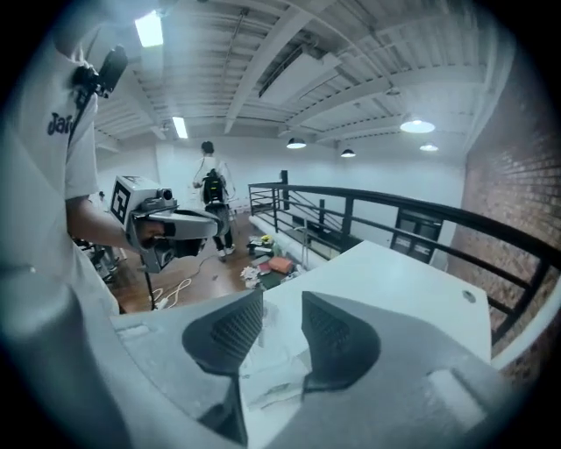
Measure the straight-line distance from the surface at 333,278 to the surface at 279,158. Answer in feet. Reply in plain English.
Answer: My estimate is 17.0 feet.
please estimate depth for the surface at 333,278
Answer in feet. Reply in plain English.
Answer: Approximately 1.3 feet.
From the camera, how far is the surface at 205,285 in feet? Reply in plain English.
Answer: That's 4.6 feet.
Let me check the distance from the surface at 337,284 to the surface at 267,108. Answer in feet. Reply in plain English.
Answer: Just about 13.8 feet.
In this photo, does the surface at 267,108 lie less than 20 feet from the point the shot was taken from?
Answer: Yes
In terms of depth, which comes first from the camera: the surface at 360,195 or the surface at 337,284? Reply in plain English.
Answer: That would be the surface at 337,284.
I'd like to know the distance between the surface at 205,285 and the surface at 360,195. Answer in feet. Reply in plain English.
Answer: Looks like 6.1 feet.
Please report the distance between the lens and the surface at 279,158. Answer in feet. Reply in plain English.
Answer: I'd estimate 15.7 feet.
